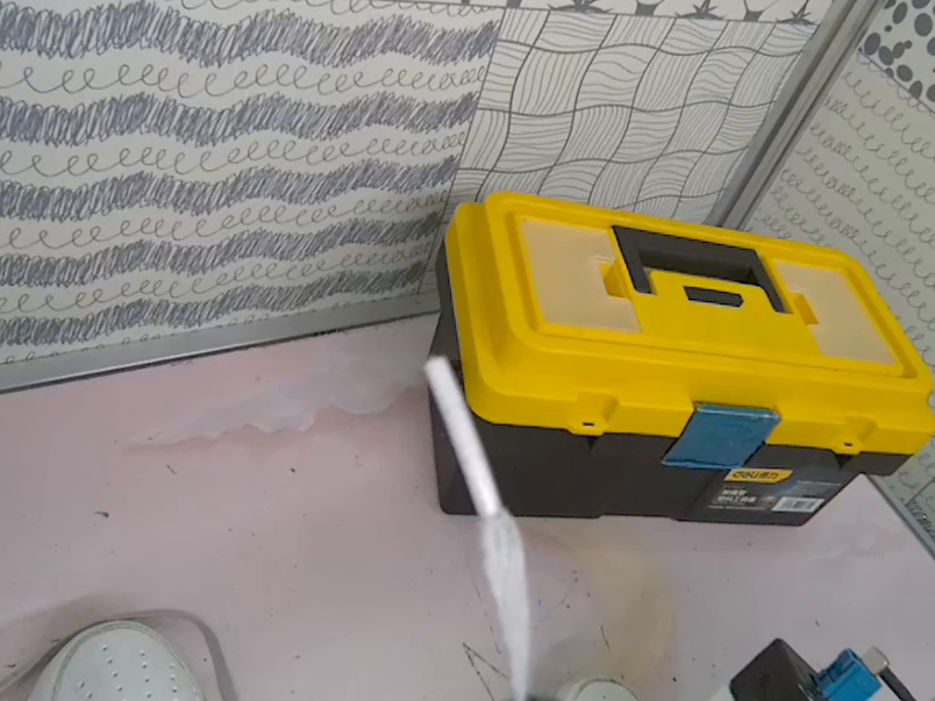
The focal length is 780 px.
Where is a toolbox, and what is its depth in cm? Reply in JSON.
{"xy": [690, 371], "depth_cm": 49.7}
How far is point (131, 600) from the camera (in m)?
0.468
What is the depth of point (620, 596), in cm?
57.8
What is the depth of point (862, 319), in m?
0.601
